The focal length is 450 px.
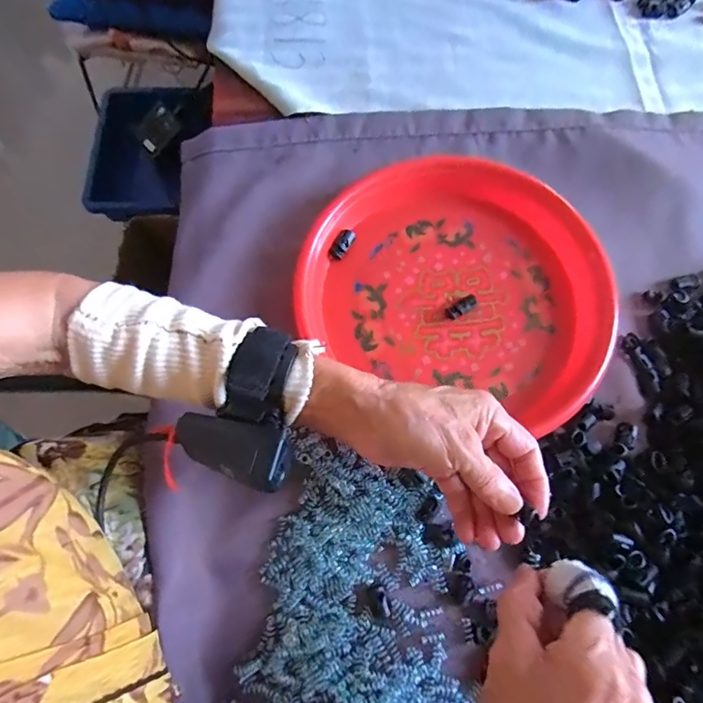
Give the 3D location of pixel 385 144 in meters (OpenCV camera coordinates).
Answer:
(0.033, -0.204, 0.445)

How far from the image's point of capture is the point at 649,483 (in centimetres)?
32.6

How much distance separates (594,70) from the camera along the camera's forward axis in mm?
474

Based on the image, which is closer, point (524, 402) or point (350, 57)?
point (524, 402)

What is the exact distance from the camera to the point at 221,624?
31.7 centimetres

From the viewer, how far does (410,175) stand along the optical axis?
1.322ft

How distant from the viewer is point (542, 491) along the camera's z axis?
276mm

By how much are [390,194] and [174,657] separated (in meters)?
0.395

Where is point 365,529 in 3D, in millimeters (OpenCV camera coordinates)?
(10, 132, 334)

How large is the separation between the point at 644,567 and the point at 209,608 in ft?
0.993

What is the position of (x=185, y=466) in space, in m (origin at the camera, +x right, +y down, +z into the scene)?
(-0.125, 0.086, 0.338)

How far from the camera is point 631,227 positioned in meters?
0.411

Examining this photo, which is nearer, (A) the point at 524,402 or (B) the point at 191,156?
(A) the point at 524,402

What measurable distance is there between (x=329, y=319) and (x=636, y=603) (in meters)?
0.305

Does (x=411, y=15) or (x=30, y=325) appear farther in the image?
(x=411, y=15)

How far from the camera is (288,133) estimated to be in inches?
17.47

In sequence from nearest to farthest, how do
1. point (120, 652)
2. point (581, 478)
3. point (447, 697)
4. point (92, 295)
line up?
point (120, 652), point (92, 295), point (447, 697), point (581, 478)

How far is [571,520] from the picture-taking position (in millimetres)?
333

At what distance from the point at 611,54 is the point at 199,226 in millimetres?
463

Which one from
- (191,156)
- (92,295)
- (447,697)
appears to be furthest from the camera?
(191,156)

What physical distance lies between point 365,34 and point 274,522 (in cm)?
49.4

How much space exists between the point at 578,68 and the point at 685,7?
5.70 inches

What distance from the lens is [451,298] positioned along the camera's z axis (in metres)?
0.390
